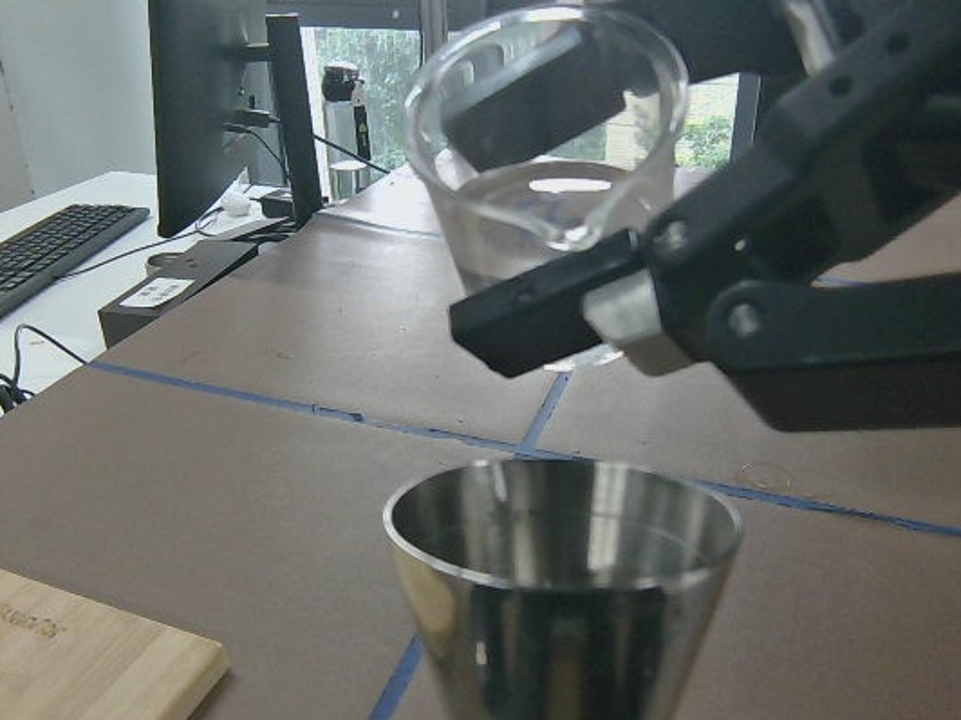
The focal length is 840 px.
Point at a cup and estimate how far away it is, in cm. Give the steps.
Pixel: (544, 116)
Edge pixels: (421, 178), (687, 76)
Size in pixels = √((687 - 421)² + (178 - 76)²) = 285 px
True size ≈ 5.2 cm
Depth = focal length · true size / size in pixels = 840 · 5.2 / 285 = 15.3 cm
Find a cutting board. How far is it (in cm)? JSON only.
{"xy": [91, 684], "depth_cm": 40.5}
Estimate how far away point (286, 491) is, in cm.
57.1
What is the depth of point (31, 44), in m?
2.075
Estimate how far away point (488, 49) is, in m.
0.163
